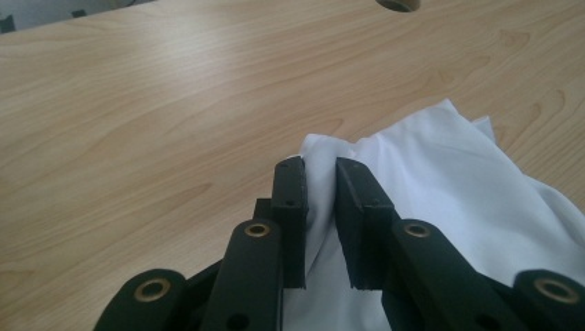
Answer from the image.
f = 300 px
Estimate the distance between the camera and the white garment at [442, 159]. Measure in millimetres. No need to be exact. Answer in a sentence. The distance from the camera to the white garment at [442, 159] is 198 mm.
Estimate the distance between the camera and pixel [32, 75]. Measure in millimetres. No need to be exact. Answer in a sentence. The distance from the camera to pixel [32, 75] is 203 mm.
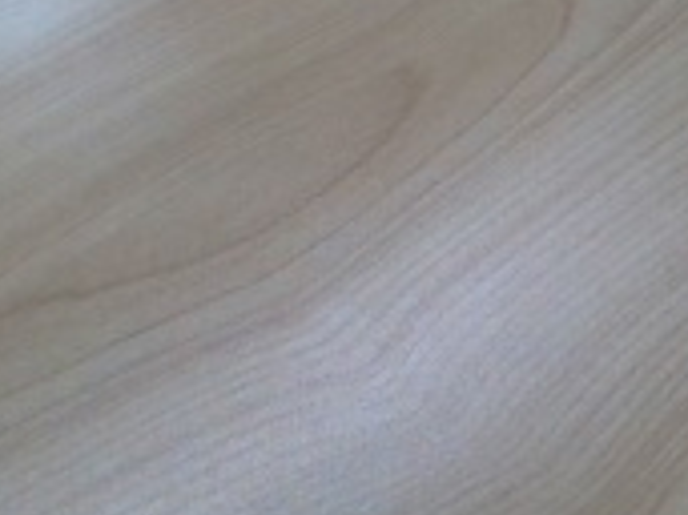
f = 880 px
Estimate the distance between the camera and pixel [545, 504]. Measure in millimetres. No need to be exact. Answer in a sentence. The distance from the camera to pixel [545, 504] is 142 mm.
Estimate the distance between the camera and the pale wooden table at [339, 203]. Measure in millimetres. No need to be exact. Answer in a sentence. The distance from the camera to the pale wooden table at [339, 203] is 169 mm.
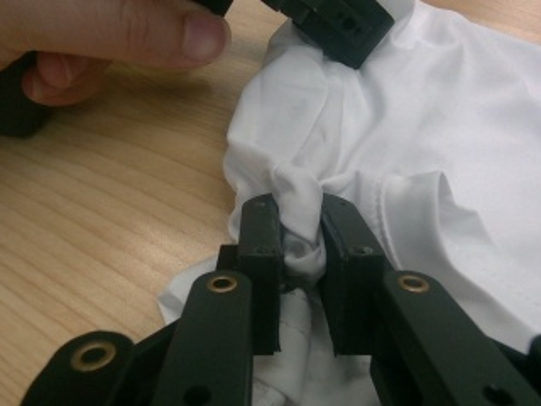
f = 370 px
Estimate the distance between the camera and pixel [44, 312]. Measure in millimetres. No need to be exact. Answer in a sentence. The distance from the camera to pixel [44, 312] is 103 mm.
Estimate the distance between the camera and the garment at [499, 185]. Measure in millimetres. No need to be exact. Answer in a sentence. The distance from the camera to the garment at [499, 185] is 113 mm.
